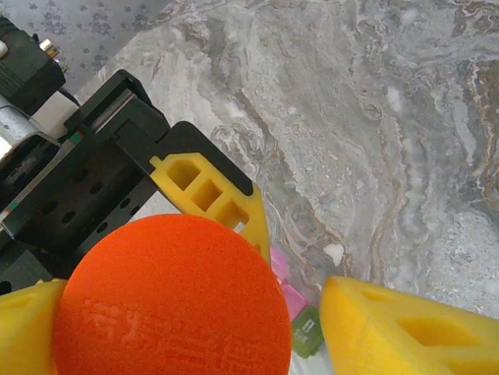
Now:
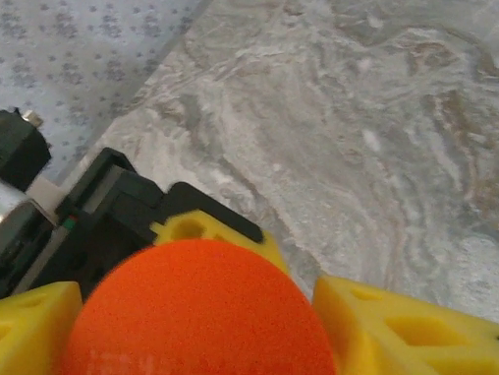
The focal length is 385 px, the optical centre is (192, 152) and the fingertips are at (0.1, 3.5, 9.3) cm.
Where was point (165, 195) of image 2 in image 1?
[169, 131]
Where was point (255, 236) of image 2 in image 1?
[246, 189]
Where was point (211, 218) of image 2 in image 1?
[208, 162]
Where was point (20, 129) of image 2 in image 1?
[36, 58]
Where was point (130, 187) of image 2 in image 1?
[137, 116]
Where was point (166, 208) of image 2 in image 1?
[167, 144]
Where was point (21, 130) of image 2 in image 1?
[37, 59]
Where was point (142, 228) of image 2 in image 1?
[142, 160]
